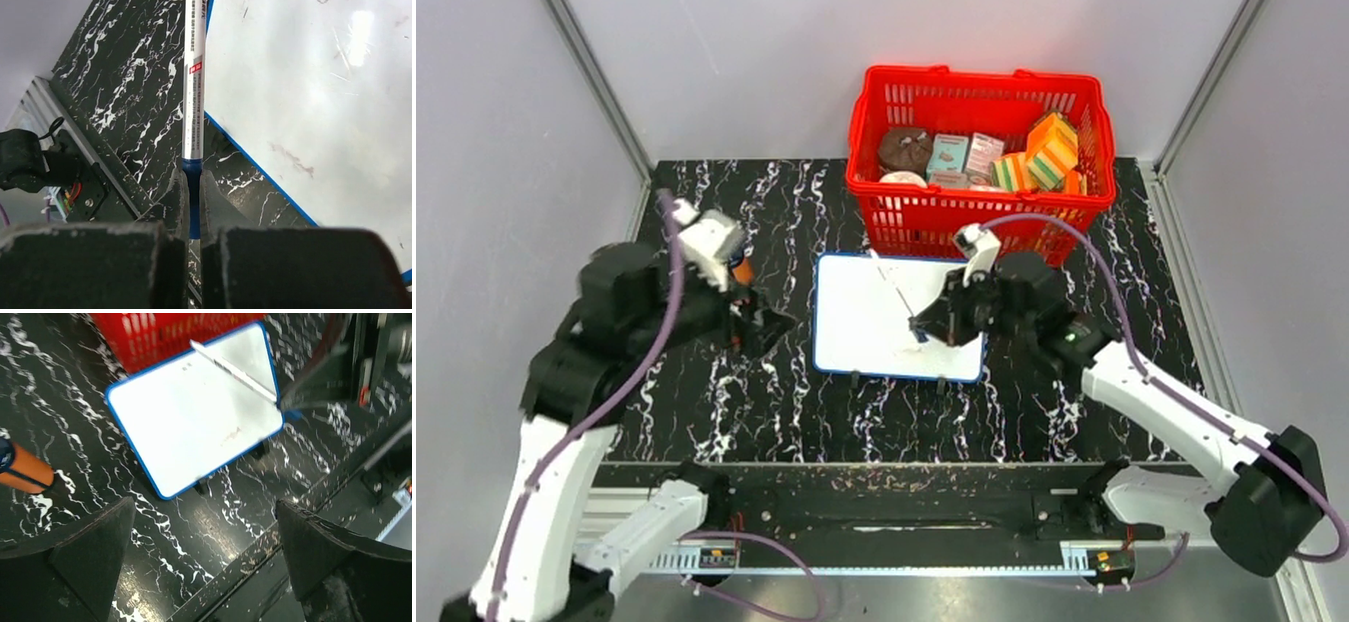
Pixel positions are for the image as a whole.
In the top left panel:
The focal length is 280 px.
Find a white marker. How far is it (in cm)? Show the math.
Position in the image: (195, 60)
Opposite edges: (182, 103), (203, 103)
Apparent size = 203 - 182 = 21 px
Real size ≈ 1.0 cm
Depth = focal length × real size / apparent size = 280 × 1.0 / 21 = 13.3 cm
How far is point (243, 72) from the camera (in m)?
0.29
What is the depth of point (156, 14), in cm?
49.4
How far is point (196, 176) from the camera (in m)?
0.14
